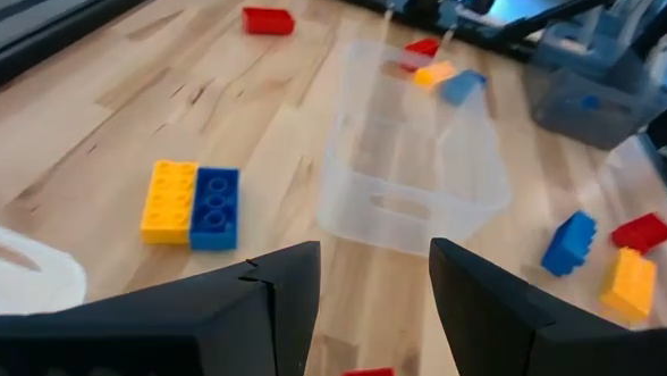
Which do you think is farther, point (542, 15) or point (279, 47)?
point (542, 15)

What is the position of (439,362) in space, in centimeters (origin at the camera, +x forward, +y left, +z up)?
(25.4, -7.5, -12.3)

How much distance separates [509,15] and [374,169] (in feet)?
1.742

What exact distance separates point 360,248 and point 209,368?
0.272 m

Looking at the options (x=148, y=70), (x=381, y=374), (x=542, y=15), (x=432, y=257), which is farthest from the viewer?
(x=542, y=15)

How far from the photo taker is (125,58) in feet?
1.319

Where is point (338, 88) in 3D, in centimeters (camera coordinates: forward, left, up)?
(45.5, -0.6, 12.3)

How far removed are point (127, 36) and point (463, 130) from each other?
40.1 cm

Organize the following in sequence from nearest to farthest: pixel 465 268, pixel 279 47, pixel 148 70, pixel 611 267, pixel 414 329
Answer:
pixel 465 268
pixel 414 329
pixel 611 267
pixel 148 70
pixel 279 47

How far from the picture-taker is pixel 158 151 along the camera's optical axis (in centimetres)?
32.6

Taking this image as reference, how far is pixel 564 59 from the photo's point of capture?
58.9 centimetres

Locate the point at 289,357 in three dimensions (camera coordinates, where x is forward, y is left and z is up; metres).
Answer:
(0.069, 0.008, -0.032)

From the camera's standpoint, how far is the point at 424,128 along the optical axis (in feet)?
1.434

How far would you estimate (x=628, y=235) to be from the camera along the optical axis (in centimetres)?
36.2

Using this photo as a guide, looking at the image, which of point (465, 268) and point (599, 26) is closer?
point (465, 268)

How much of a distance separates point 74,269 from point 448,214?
0.224 meters

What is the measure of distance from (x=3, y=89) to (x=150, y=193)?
0.195 m

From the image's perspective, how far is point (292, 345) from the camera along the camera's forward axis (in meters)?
0.071

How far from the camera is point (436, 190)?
37.2cm

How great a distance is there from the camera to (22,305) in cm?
21.9

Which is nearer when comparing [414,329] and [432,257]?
[432,257]

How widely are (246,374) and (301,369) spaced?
0.112 ft

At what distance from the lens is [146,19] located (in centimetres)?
46.0
